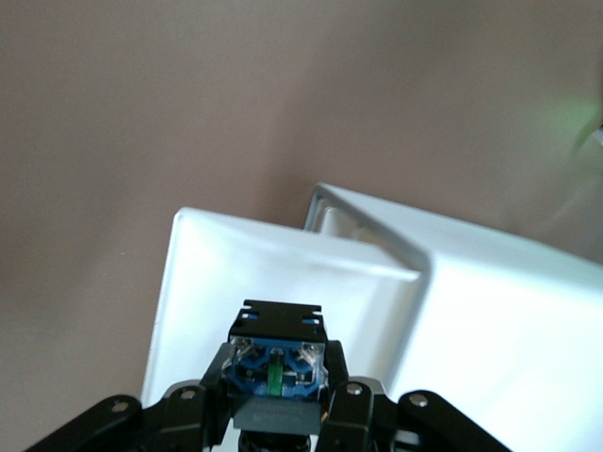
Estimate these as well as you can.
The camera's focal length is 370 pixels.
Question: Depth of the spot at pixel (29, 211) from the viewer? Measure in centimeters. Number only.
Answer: 41.2

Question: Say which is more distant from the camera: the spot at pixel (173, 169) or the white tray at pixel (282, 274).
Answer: spot at pixel (173, 169)

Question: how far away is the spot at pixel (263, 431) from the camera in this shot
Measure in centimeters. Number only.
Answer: 13.2

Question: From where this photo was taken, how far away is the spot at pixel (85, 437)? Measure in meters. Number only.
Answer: 0.094

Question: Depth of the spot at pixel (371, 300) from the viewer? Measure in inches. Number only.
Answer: 10.7

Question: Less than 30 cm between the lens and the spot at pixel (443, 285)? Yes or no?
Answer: Yes.

